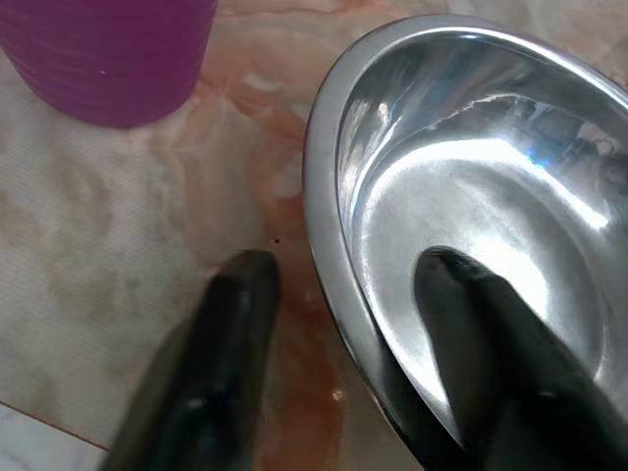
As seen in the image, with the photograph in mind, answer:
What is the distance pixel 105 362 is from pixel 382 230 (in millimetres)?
96

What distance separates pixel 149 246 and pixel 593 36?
32.3 cm

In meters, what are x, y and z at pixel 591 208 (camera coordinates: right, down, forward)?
(0.119, -0.012, 0.171)

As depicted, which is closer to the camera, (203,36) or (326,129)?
(326,129)

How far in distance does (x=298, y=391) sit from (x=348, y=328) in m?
0.051

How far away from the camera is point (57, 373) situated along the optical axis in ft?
0.340

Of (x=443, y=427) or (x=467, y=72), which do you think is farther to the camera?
(x=467, y=72)

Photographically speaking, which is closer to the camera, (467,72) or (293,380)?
(293,380)

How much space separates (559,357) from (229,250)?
0.319 ft

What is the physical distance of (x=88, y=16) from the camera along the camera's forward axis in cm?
8.8

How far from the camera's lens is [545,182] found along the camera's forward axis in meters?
0.174

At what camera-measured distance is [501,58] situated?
143mm

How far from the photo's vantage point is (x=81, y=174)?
0.127 meters

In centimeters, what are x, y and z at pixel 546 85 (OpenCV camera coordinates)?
(9.0, -5.9, 15.5)

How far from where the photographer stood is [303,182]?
0.306ft

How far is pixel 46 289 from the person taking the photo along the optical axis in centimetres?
11.0

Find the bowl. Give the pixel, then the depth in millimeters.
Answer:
(461,195), 164 millimeters

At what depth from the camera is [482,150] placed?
0.170m
